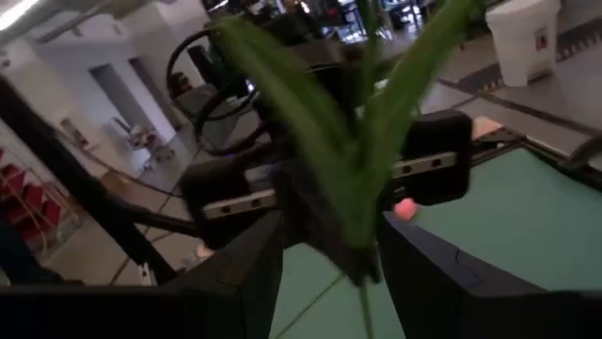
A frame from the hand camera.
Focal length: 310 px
1. The stem at x=367, y=318: offset from the fingertips, in the hand frame?
7.4 centimeters to the right; 27.3 centimeters down; 21.7 centimeters forward
